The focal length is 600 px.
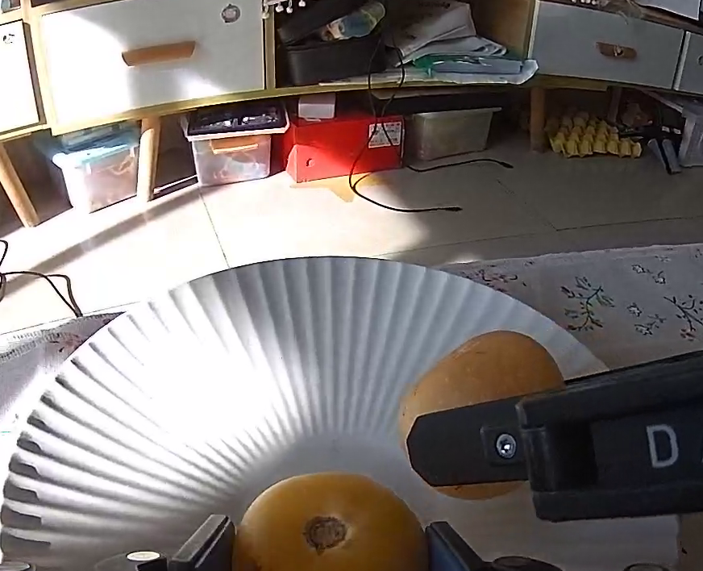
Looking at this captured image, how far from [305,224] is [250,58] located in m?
0.306

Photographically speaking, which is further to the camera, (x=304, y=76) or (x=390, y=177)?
(x=390, y=177)

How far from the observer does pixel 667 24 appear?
3.906 ft

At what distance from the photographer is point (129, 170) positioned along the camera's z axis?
103.5 cm

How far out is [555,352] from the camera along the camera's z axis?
0.708 feet

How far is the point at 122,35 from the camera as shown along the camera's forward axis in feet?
2.817

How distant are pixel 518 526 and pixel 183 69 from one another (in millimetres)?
937

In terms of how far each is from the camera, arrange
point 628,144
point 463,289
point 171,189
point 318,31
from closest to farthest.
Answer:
point 463,289, point 318,31, point 171,189, point 628,144

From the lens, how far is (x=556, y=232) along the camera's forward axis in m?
1.041

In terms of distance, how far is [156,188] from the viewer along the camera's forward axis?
1.093 m

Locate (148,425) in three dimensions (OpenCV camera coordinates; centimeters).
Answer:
(-7.0, 4.6, 19.4)

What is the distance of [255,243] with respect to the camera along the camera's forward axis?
95.0 cm

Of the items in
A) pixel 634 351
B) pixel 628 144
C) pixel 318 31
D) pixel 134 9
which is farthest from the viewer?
pixel 628 144

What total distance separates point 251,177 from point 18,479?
101.6 cm

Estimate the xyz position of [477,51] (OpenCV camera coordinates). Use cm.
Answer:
(24.5, -46.6, 110.3)

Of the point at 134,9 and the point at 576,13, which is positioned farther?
the point at 576,13

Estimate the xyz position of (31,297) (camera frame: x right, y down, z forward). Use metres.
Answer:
(-0.482, 0.002, 0.823)

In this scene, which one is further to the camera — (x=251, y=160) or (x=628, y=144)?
(x=628, y=144)

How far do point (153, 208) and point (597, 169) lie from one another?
972mm

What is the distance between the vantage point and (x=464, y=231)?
1018 mm

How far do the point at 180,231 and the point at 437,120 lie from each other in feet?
1.820

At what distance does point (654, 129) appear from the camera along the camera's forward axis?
4.602 feet

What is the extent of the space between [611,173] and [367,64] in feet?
2.119
